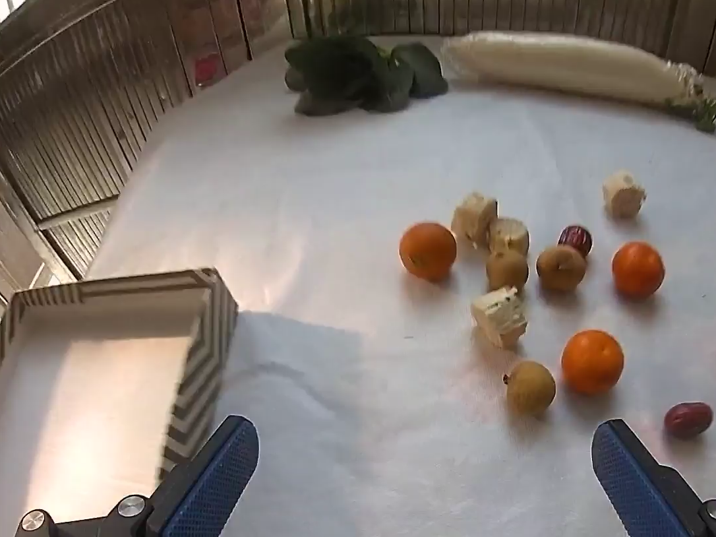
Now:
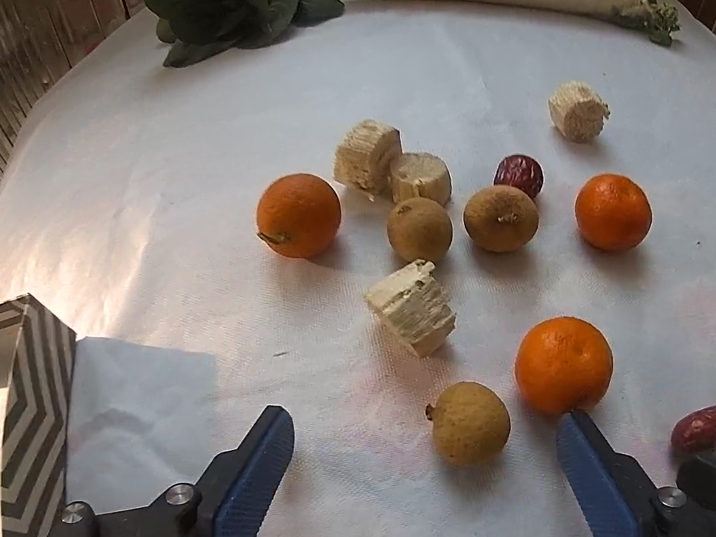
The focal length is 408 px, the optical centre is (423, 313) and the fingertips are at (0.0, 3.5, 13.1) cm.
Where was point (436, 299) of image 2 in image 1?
[517, 310]
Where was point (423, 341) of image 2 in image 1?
[507, 334]
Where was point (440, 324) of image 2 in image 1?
[518, 325]
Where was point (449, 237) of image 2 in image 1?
[526, 276]
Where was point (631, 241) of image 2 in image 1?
[648, 290]
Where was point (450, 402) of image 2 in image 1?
[519, 372]
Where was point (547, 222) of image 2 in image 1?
[592, 272]
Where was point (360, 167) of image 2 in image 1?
[471, 224]
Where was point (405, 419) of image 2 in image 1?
[488, 385]
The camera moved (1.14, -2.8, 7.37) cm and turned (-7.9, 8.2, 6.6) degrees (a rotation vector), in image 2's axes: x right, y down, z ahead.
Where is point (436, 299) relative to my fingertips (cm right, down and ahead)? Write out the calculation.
Match in image 1: (517, 310)
Lens distortion: small
With the camera's turn undone = (517, 310) rotated by (7.9, -8.2, -6.6) degrees = (454, 247)
Disparity in y = 247 − 299 = -52 px
Pixels from centre = 247 − 313 = -66 px
Depth = (focal length × move down − pixels from centre × move ahead) / disparity = (408 × (-2.8) − (-66) × 7.37) / (-52) = (-1142.4 − (-486.42)) / (-52) = -655.98 / (-52) = 12.6 cm
Right of the camera = (x − centre x) × depth / focal length = (436 − 423) × 12.6 / 408 = 0.4 cm
Down from the camera = (y − centre y) × depth / focal length = (299 − 313) × 12.6 / 408 = -0.4 cm
From the fingertips = (right, down, depth) − fingertips = (0.4, -0.4, 12.6) − (0.0, 3.5, 13.1) = (0.4, -3.9, -0.5) cm
Between the fingers? no
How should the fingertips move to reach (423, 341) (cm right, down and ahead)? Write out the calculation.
Match in image 1: (507, 334)
Lens distortion: small
With the camera's turn undone = (507, 334) rotated by (7.9, -8.2, -6.6) degrees = (446, 271)
Disparity in y = 271 − 341 = -70 px
Pixels from centre = 271 − 313 = -42 px
Depth = (focal length × move down − pixels from centre × move ahead) / disparity = (408 × (-2.8) − (-42) × 7.37) / (-70) = (-1142.4 − (-309.54)) / (-70) = -832.86 / (-70) = 11.9 cm
Right of the camera = (x − centre x) × depth / focal length = (423 − 423) × 11.9 / 408 = 0.0 cm
Down from the camera = (y − centre y) × depth / focal length = (341 − 313) × 11.9 / 408 = 0.8 cm
From the fingertips = (right, down, depth) − fingertips = (0.0, 0.8, 11.9) − (0.0, 3.5, 13.1) = (0.0, -2.7, -1.2) cm
Between the fingers? no
